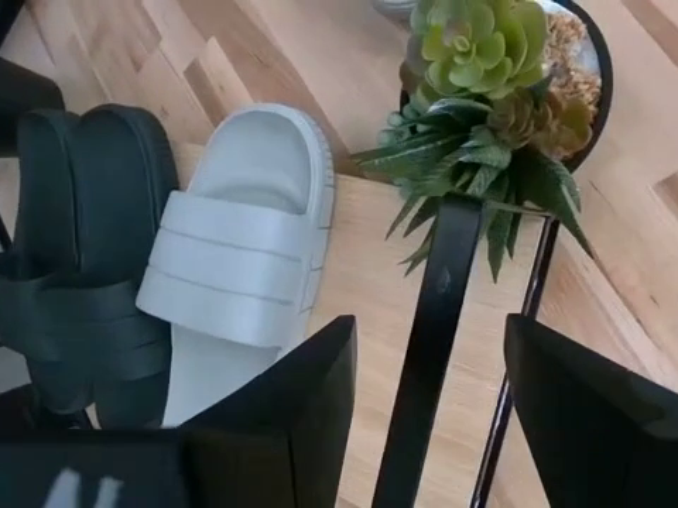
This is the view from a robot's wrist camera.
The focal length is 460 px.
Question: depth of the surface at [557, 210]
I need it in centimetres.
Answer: Around 18.7 cm

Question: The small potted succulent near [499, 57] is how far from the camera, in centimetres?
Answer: Around 19.2 cm

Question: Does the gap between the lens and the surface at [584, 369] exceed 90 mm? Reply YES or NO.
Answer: NO

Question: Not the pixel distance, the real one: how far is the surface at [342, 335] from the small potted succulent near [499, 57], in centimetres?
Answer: Around 16.0 cm

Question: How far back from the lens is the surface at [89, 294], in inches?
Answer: Around 12.8 in

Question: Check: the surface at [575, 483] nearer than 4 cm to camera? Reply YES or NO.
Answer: NO

